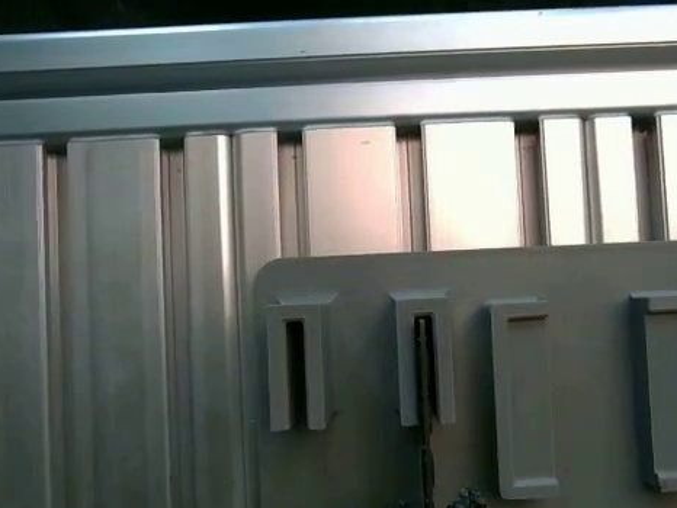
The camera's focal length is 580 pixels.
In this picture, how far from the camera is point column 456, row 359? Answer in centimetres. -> 17.9
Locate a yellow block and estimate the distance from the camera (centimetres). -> Not in view.
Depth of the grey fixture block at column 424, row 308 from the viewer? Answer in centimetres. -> 16.1
